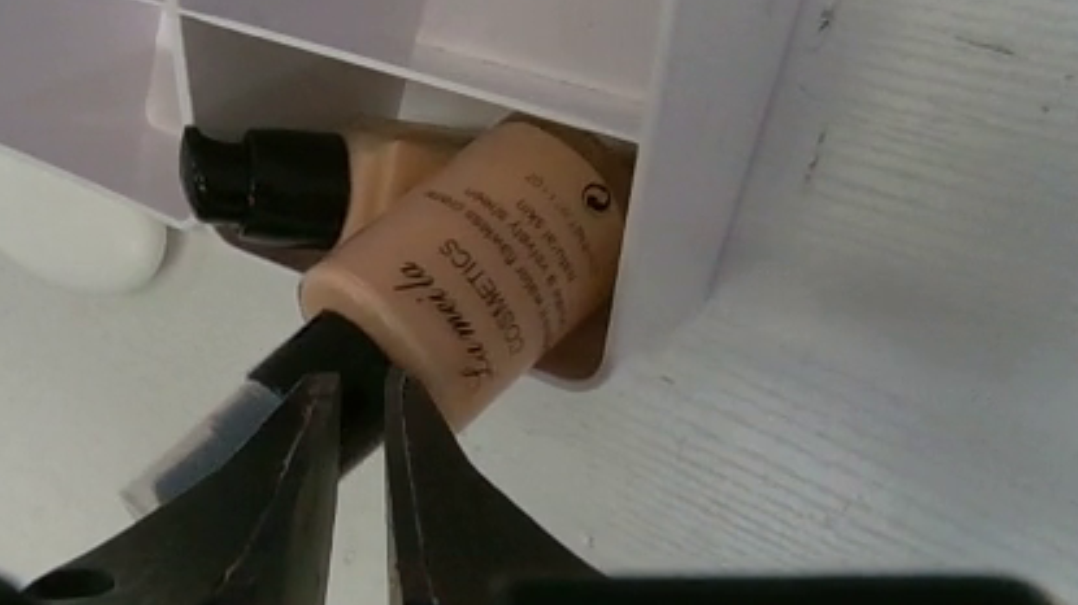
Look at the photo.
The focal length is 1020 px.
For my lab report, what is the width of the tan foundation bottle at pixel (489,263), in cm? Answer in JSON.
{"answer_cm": 3.4}
